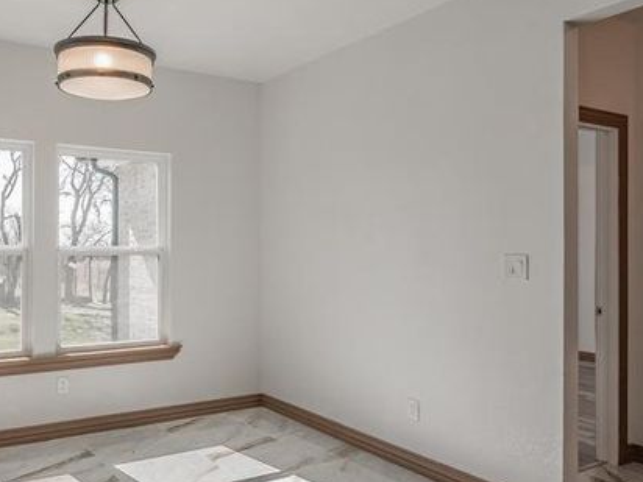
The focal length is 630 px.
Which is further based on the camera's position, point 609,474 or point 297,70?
point 297,70

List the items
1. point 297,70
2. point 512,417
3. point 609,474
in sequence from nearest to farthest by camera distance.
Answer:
point 512,417 < point 609,474 < point 297,70

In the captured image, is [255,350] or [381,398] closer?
[381,398]

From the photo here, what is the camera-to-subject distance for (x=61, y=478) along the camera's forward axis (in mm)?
3285

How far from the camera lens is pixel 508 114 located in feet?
11.2

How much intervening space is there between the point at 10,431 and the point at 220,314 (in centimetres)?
180

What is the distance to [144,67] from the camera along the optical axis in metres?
2.86

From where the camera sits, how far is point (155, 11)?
139 inches

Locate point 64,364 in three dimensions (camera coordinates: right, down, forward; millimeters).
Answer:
(-1756, 844, 3998)

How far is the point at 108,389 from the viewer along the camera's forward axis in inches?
166

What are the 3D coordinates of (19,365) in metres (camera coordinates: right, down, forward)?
(-1.98, 0.82, 3.78)

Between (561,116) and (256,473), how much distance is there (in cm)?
245

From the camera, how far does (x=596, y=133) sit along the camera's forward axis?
427 cm

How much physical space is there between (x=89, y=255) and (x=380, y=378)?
2.15 m

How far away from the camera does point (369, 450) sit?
4.10m

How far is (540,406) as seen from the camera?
323 cm

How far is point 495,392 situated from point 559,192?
1.05 m

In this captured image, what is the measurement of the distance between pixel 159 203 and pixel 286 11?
174 centimetres

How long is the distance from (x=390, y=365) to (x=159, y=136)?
231cm

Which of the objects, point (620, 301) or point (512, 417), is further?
point (620, 301)

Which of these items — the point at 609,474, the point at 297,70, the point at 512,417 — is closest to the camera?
the point at 512,417

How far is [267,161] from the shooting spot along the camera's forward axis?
5090mm

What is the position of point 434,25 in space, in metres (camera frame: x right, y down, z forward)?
(0.60, -1.22, 3.79)
